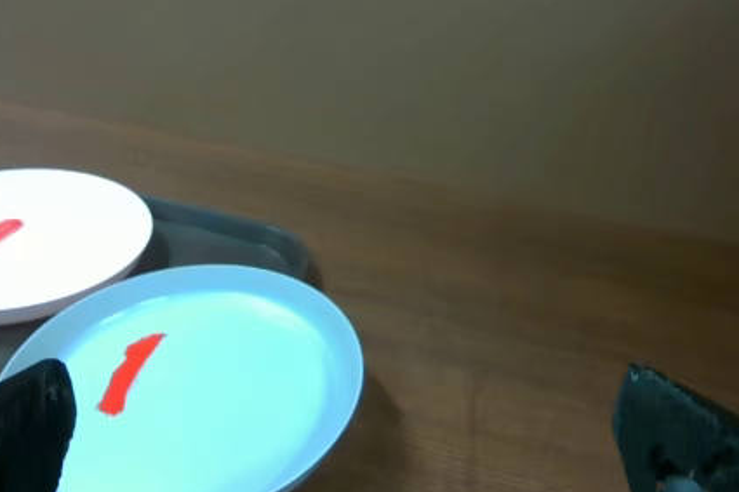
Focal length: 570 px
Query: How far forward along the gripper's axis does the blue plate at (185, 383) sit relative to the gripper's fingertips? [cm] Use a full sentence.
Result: Moving straight along its axis, the tool tip reaches the level of the blue plate at (185, 383) after 16.4cm.
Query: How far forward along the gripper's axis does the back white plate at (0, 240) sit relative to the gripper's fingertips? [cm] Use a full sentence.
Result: Moving straight along its axis, the tool tip reaches the level of the back white plate at (0, 240) after 27.7cm.
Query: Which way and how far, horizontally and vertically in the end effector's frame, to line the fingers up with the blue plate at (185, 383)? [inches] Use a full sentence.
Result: Aligning the claw with the blue plate at (185, 383) in gripper coordinates takes 3.5in left and 6.3in down.
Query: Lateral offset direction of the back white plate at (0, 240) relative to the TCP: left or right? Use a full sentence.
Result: From the hand's current position, the back white plate at (0, 240) is to the left.
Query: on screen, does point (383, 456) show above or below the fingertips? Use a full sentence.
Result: In the 2D image, point (383, 456) is below the fingertips.
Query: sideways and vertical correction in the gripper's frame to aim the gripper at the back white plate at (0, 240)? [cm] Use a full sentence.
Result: Aligning the claw with the back white plate at (0, 240) in gripper coordinates takes 25.0cm left and 13.5cm down.
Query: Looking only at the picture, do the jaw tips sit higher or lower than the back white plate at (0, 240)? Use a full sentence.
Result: In the picture, the jaw tips appear lower than the back white plate at (0, 240).
